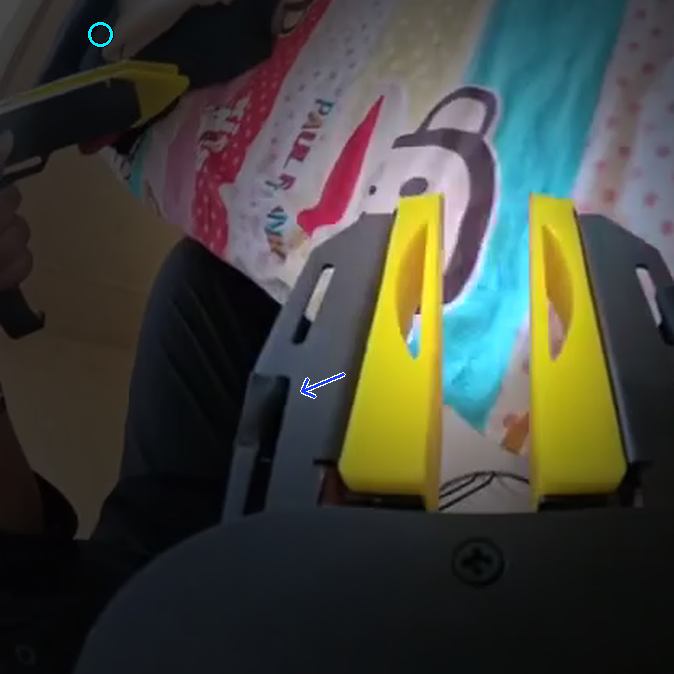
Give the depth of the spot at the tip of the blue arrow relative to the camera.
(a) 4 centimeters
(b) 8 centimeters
(b) 8 centimeters

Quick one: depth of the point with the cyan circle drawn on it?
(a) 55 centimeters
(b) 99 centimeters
(a) 55 centimeters

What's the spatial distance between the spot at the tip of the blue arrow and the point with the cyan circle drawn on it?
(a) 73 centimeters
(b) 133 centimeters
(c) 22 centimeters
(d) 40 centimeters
(a) 73 centimeters

